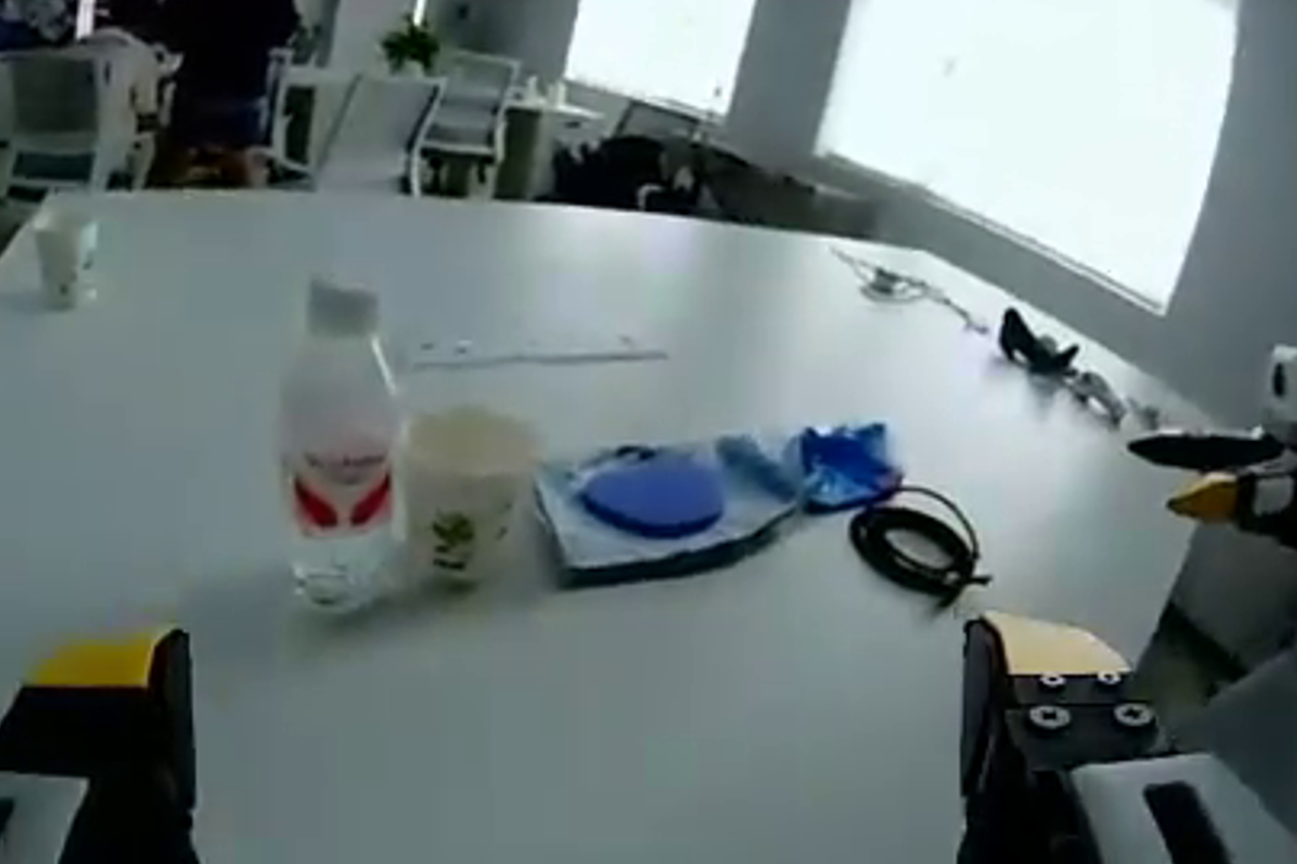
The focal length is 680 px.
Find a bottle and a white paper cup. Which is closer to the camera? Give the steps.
Bottle: pixel (338, 412), depth ≈ 28.0 cm
White paper cup: pixel (467, 460), depth ≈ 35.5 cm
Comparison: 28.0 < 35.5
Closer to the camera: bottle
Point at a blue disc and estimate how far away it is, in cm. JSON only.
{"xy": [659, 499], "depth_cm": 46.4}
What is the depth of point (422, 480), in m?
0.345
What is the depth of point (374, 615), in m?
0.333
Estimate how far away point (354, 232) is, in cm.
90.9
